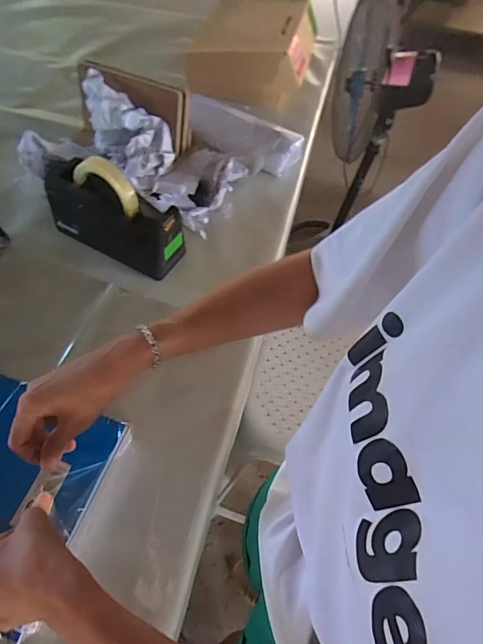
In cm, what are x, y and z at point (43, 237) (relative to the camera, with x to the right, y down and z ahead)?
(-30.9, -12.7, 62.6)

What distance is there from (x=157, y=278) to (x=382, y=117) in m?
0.974

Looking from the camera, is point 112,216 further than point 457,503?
Yes

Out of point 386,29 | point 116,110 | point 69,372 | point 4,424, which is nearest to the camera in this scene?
point 69,372

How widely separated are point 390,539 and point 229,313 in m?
0.221

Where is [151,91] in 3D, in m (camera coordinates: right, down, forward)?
(-0.151, -0.362, 0.690)

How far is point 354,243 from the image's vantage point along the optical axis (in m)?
0.349

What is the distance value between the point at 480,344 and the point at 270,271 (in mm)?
206

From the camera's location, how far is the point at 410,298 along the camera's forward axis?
0.268m

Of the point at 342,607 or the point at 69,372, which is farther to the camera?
the point at 69,372

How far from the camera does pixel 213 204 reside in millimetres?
703

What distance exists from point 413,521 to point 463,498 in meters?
0.035

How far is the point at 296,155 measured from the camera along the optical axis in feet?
2.540

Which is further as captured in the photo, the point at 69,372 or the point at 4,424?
the point at 4,424

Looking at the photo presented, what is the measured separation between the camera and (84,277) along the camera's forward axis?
593mm

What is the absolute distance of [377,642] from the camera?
207 mm

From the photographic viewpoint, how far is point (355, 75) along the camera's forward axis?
1.185m

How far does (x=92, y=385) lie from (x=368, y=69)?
1.176m

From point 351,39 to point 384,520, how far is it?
1.161 meters

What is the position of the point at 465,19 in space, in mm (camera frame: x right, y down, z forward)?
(1055, -1442, 2327)

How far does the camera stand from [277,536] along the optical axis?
0.363m

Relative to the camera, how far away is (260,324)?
0.405m

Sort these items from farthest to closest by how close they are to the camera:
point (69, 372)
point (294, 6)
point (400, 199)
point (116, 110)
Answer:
1. point (294, 6)
2. point (116, 110)
3. point (69, 372)
4. point (400, 199)
